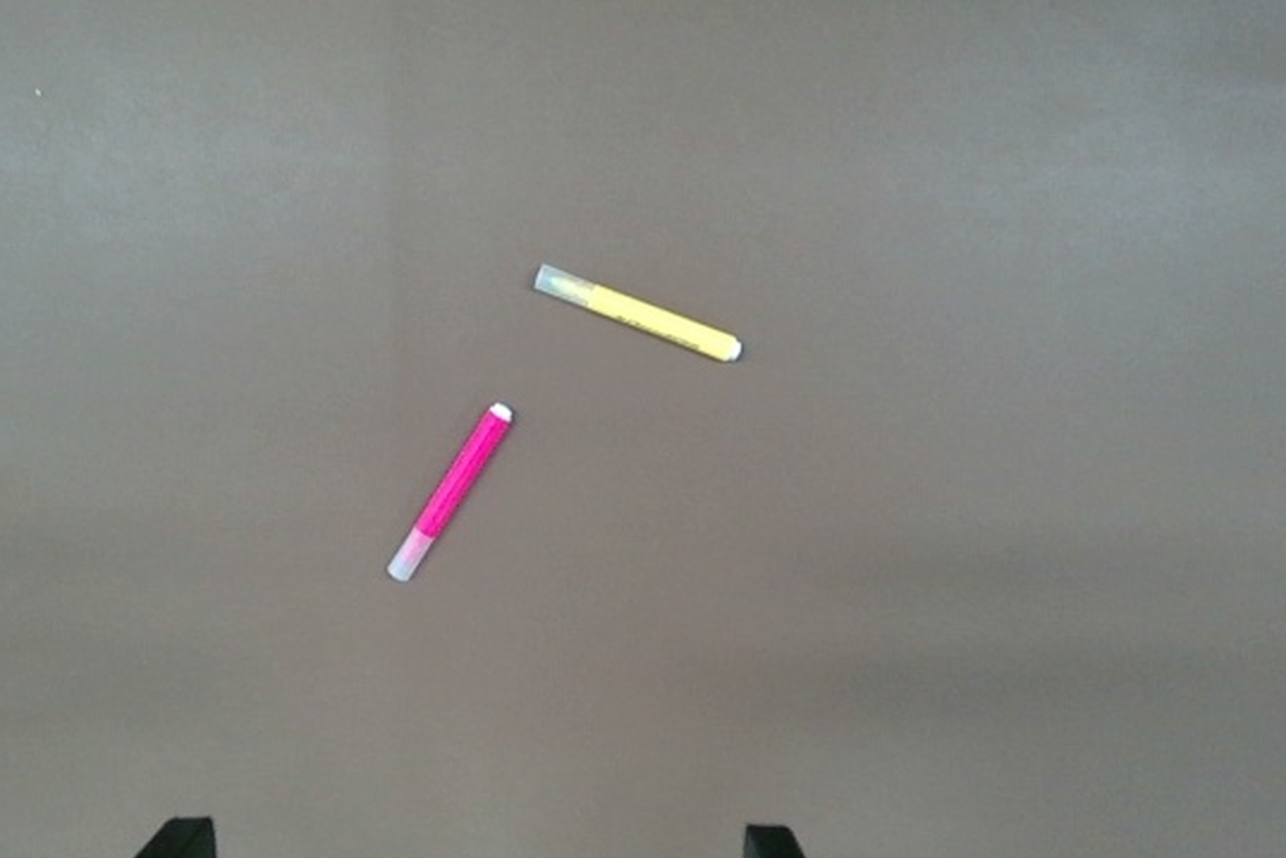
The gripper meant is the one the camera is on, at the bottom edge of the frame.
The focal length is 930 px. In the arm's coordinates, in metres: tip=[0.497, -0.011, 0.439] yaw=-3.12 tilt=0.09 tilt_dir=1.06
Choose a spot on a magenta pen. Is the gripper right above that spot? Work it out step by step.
Magenta pen: pixel (448, 493)
Going straight down, the gripper lands at: (558, 469)
Offset right in the picture: about -0.071 m
Offset up in the picture: about -0.013 m
Picture right, in the arm's axes = (cos(yaw), sin(yaw)) = (cos(-3.12), sin(-3.12)) = (-1.000, -0.022)
Picture up, in the arm's axes = (-sin(yaw), cos(yaw)) = (0.022, -1.000)
Move = offset right * picture right + offset up * picture up = -0.071 * (-1.000, -0.022) + (-0.013) * (0.022, -1.000) = (0.071, 0.015) m
Target = tip + move = (0.497, -0.011) + (0.071, 0.015) = (0.568, 0.004) m
Distance to move = sqrt(0.071^2 + 0.015^2) = 0.073 m
Lined up (within 0.02 m)? 0.073 >= 0.02, so no
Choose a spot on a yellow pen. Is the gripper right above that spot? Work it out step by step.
Yellow pen: pixel (637, 314)
Going straight down, the gripper lands at: (558, 469)
Offset right in the picture: about 0.049 m
Offset up in the picture: about 0.098 m
Picture right, in the arm's axes = (cos(yaw), sin(yaw)) = (cos(-3.12), sin(-3.12)) = (-1.000, -0.022)
Picture up, in the arm's axes = (-sin(yaw), cos(yaw)) = (0.022, -1.000)
Move = offset right * picture right + offset up * picture up = 0.049 * (-1.000, -0.022) + 0.098 * (0.022, -1.000) = (-0.047, -0.099) m
Target = tip + move = (0.497, -0.011) + (-0.047, -0.099) = (0.450, -0.110) m
Distance to move = sqrt((-0.047)^2 + (-0.099)^2) = 0.110 m
Lined up (within 0.02 m)? 0.110 >= 0.02, so no
